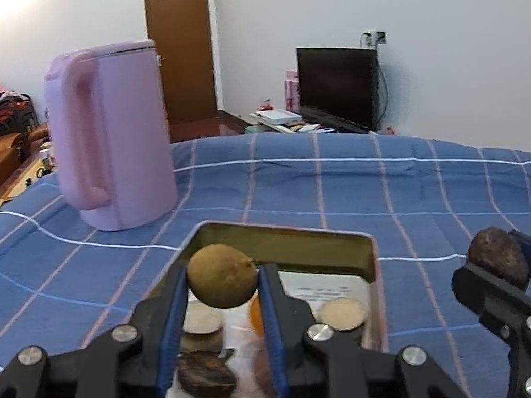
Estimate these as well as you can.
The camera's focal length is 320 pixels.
which farther the blue checked cloth vs the brownish-green round fruit at x=220, y=273:
The blue checked cloth.
the brownish-green round fruit at x=220, y=273 width estimate:
0.027 m.
